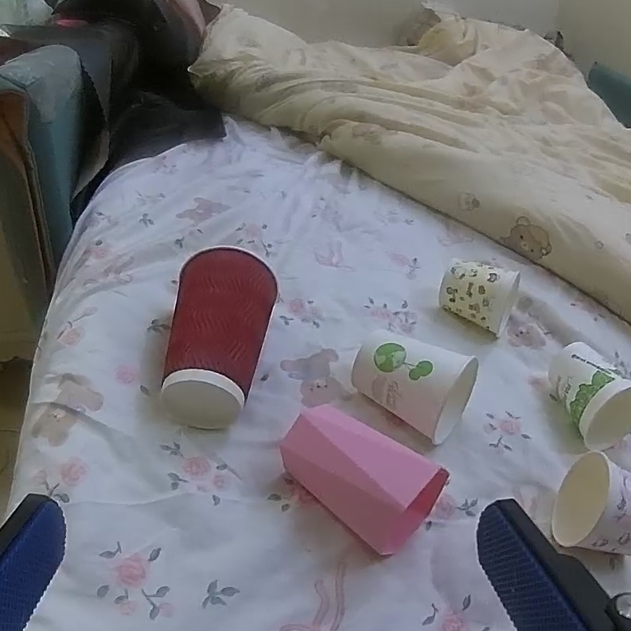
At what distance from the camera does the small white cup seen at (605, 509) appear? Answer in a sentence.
It's 0.25 m away.

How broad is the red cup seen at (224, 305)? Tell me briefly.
The red cup seen at (224, 305): about 0.07 m.

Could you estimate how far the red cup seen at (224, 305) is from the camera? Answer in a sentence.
It's about 0.36 m away.

